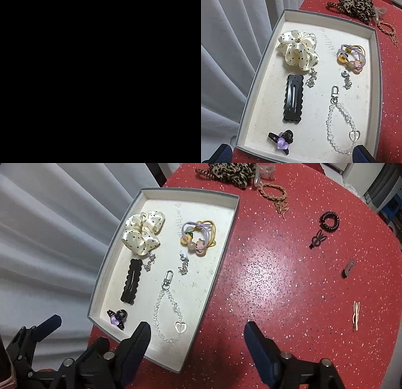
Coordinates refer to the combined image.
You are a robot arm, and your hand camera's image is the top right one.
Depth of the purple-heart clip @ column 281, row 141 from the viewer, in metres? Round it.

0.19

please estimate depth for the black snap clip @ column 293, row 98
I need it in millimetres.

236

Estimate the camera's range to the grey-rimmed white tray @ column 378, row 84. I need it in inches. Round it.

9

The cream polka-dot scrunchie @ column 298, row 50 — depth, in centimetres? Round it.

21

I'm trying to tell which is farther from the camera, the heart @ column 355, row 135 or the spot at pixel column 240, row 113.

spot at pixel column 240, row 113

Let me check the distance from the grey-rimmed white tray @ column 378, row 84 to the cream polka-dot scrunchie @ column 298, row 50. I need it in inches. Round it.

6

